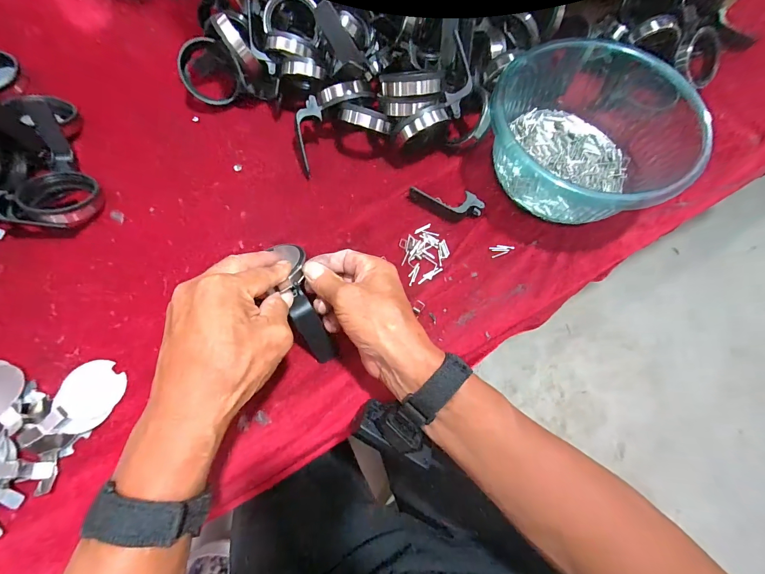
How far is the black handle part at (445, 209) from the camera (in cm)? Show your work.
Edge pixels: (410, 200), (485, 206)
True size ≈ 8.9 cm
Apparent size = √((485 - 410)² + (206 - 200)²) = 75 px
Focal length ≈ 330 px
Distance from the camera = focal length · true size / apparent size = 330 · 8.9 / 75 = 39.2 cm
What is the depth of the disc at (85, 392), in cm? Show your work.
Edge pixels: (60, 433), (123, 371)
True size ≈ 8.8 cm
Apparent size = √((123 - 60)² + (433 - 371)²) = 88 px
Distance from the camera = focal length · true size / apparent size = 330 · 8.8 / 88 = 33.0 cm
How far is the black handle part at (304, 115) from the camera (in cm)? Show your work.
Edge pixels: (317, 100), (302, 171)
True size ≈ 8.7 cm
Apparent size = √((317 - 302)² + (171 - 100)²) = 73 px
Distance from the camera = focal length · true size / apparent size = 330 · 8.7 / 73 = 39.3 cm
